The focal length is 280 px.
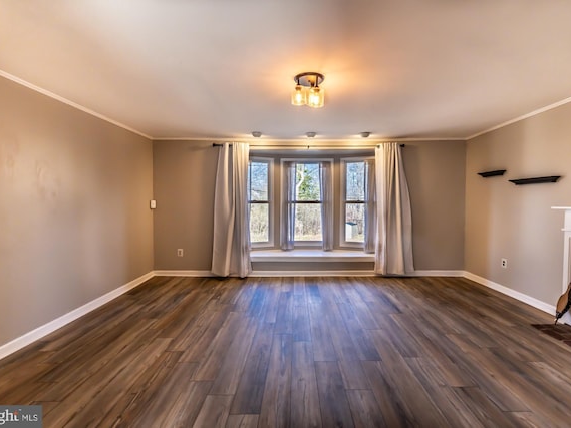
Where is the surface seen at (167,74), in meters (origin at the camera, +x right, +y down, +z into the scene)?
(-0.97, -1.15, 2.34)

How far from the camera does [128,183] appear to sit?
162 inches

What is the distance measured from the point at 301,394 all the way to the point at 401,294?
2518mm

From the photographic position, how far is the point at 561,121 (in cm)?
292

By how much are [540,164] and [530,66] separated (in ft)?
5.40

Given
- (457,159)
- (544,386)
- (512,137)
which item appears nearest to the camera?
(544,386)

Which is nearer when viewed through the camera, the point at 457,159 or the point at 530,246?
the point at 530,246

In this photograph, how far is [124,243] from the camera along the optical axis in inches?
159

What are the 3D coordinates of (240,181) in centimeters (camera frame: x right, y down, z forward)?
(-74, -53, 468)

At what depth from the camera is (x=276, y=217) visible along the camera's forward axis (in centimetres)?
518

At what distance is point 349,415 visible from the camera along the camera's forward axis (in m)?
1.67

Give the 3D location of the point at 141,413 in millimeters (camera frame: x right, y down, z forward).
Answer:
(-861, 1202, 1714)

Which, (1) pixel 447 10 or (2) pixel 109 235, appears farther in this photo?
(2) pixel 109 235

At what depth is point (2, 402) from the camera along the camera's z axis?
5.98 feet

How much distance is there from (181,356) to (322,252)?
316 centimetres

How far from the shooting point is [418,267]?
15.5 feet

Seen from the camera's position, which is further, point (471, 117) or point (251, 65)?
point (471, 117)

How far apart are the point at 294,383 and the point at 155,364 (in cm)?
112

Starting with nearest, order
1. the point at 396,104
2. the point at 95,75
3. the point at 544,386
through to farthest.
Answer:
the point at 544,386 → the point at 95,75 → the point at 396,104

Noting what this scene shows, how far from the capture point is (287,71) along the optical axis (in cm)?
225

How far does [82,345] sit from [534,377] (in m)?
3.66

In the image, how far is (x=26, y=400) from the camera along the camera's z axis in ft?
6.04

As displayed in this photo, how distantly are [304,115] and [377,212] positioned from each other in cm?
220
